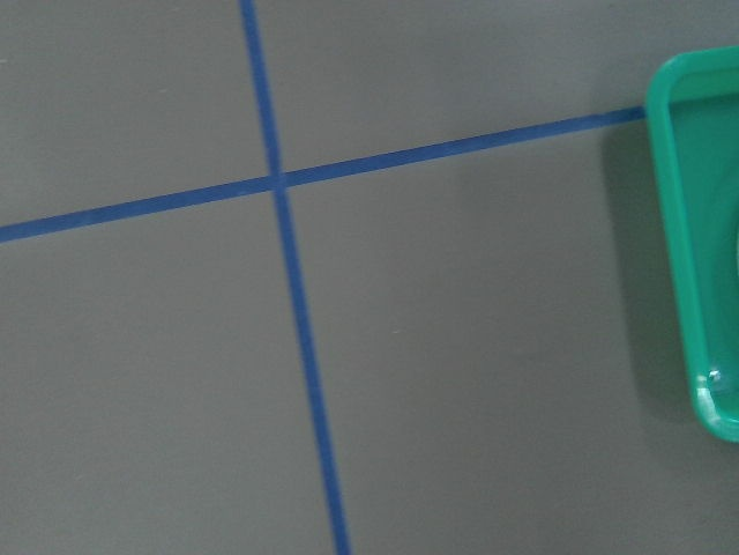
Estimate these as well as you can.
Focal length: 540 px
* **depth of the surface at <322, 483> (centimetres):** 35
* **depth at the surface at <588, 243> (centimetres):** 38
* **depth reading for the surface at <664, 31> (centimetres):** 39
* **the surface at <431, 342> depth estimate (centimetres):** 37
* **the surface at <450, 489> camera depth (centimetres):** 36
